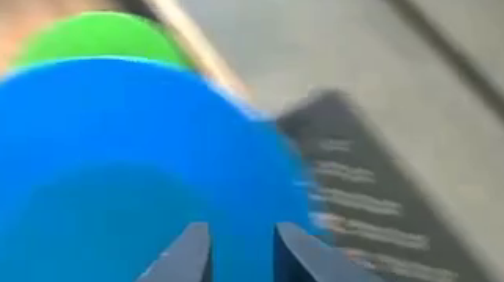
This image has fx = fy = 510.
<question>The blue bowl located at column 98, row 152 stays put; to reach it, must the green bowl located at column 98, row 33 move farther from the camera or closer to it? Answer in JSON.</question>
<answer>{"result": "closer"}</answer>
<question>Toward which side of the picture must the green bowl located at column 98, row 33 be pushed to come into line with the gripper? Answer in JSON.</question>
<answer>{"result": "right"}</answer>
<question>To land on the blue bowl located at column 98, row 152, should the green bowl located at column 98, row 33 move up or down on screen? Answer in JSON.</question>
<answer>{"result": "down"}</answer>
